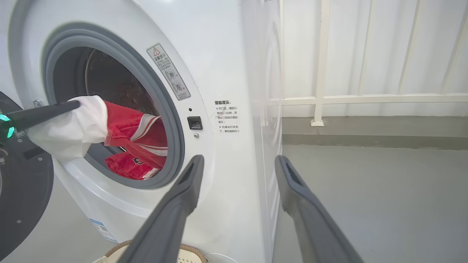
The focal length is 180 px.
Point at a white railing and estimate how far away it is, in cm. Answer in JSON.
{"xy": [320, 99], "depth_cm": 95.7}
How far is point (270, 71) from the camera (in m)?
0.353
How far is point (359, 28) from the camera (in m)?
0.772
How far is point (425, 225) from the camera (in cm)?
51.7
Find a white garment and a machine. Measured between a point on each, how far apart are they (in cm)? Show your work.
White garment: at (65, 134), depth ≈ 23.9 cm
Machine: at (177, 57), depth ≈ 24.5 cm
Difference in the image plane ≈ 18.8 cm
Depth difference = 24.5 − 23.9 = 0.6 cm
Distance = √(difference in the image plane² + depth difference²) = √(18.8² + 0.6²) = 18.8 cm
